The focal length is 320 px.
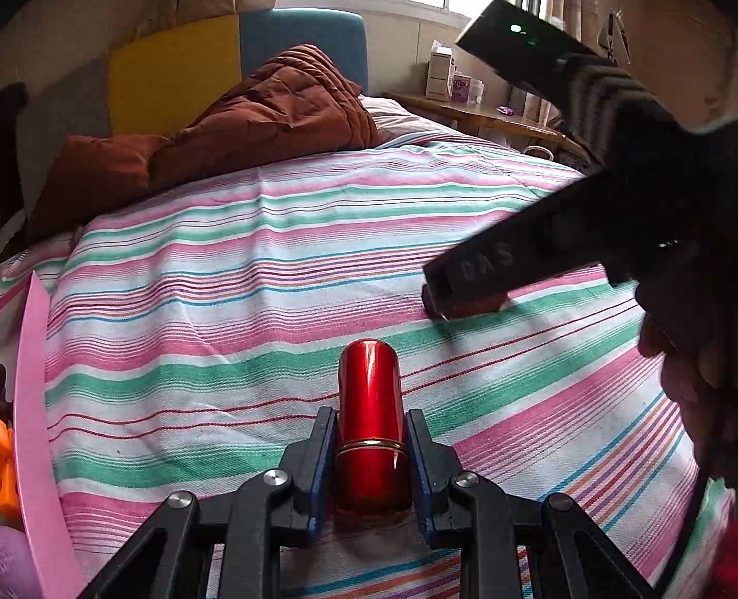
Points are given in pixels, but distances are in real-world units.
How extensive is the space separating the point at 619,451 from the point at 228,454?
0.178m

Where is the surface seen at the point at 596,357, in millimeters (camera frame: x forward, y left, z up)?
(153, -137, -31)

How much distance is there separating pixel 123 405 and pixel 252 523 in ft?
0.339

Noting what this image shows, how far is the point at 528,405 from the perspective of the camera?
129mm

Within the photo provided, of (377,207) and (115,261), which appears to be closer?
(115,261)

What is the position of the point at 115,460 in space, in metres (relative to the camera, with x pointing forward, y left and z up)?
(0.086, 0.106, -0.062)

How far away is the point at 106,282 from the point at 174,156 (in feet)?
0.602

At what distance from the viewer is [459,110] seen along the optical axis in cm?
77.7

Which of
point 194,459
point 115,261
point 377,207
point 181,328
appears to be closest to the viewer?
point 194,459

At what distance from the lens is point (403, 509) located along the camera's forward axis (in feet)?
0.273

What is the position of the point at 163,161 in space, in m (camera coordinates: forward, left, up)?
(0.274, 0.225, 0.161)

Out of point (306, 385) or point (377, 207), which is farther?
point (377, 207)

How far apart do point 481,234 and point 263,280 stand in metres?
0.131

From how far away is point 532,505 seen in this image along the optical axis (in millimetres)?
63

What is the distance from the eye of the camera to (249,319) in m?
0.157

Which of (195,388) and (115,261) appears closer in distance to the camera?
(195,388)

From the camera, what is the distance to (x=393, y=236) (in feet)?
0.764

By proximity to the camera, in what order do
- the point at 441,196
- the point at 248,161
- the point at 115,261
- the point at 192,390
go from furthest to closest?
the point at 248,161, the point at 441,196, the point at 115,261, the point at 192,390

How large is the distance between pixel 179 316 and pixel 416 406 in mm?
131

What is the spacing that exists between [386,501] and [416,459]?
0.017m

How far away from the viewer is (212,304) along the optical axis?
0.164m

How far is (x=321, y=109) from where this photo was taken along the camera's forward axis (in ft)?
1.220

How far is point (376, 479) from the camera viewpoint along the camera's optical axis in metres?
0.084
